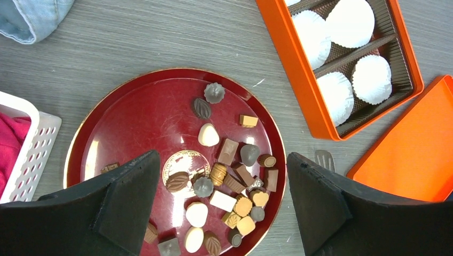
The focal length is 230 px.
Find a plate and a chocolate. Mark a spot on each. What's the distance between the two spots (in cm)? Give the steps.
Plate: pixel (142, 119), depth ≈ 32.1 cm
Chocolate: pixel (230, 145), depth ≈ 34.0 cm
Gap across the image ≈ 12.9 cm
Depth gap = 34.0 - 32.1 = 1.9 cm
Total distance = sqrt(gap across the image^2 + depth gap^2) = sqrt(12.9^2 + 1.9^2) = 13.0 cm
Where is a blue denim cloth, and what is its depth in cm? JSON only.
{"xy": [30, 17], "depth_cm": 25.4}
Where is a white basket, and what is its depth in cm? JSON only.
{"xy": [16, 106], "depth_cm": 21.3}
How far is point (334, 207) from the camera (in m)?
0.08
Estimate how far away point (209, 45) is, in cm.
34.7
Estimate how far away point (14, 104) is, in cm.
21.3
